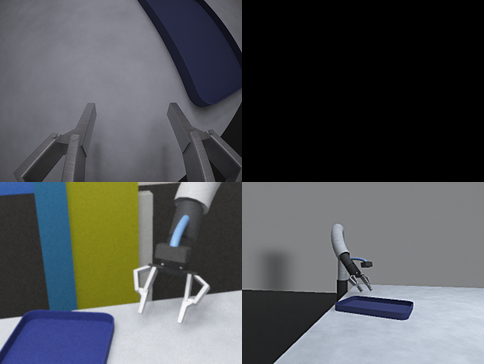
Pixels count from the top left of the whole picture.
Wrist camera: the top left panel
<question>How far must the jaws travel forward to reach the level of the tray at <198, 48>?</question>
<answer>Roughly 3.7 in</answer>
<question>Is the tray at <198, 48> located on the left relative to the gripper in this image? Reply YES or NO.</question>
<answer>NO</answer>
